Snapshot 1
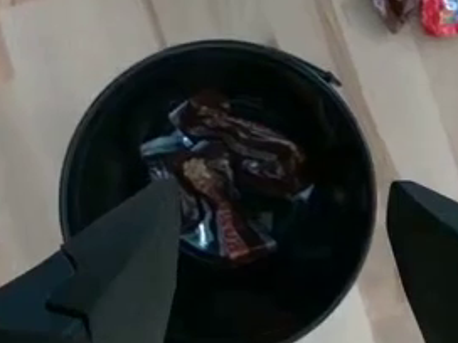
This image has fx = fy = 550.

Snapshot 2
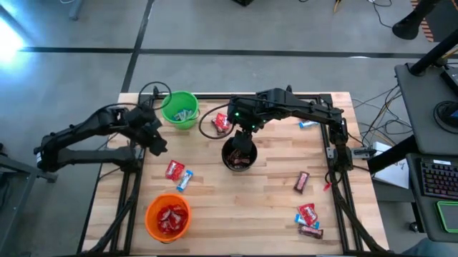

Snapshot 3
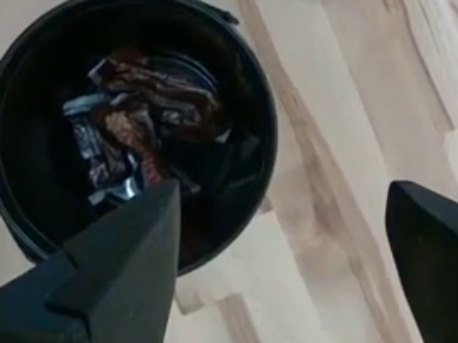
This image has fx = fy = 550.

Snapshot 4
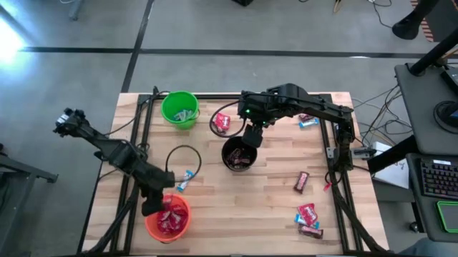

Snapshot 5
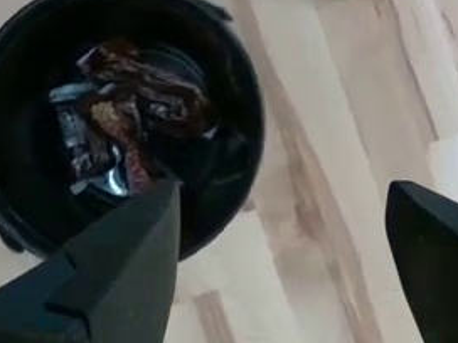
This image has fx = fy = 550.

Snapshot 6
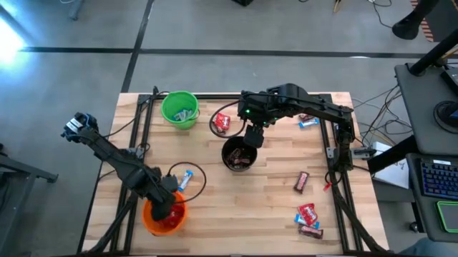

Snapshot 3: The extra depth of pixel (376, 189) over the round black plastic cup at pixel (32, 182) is 8 centimeters.
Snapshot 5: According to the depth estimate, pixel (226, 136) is 35 centimeters from the camera.
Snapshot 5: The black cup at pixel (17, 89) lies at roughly 31 centimeters from the camera.
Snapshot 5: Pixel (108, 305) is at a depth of 7 centimeters.
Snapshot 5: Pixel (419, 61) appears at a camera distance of 40 centimeters.
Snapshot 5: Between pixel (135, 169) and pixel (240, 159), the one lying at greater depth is pixel (135, 169).
